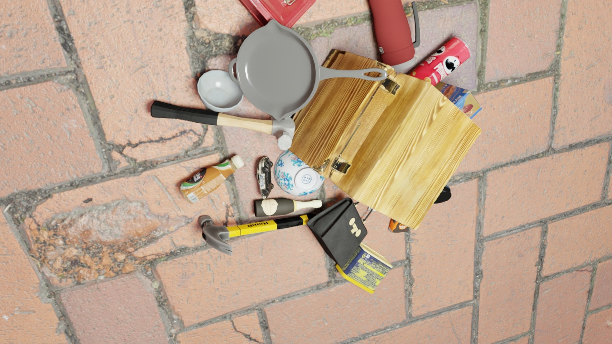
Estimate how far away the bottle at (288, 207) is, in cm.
118.7
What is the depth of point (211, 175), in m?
1.062
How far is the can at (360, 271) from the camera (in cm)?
131.8
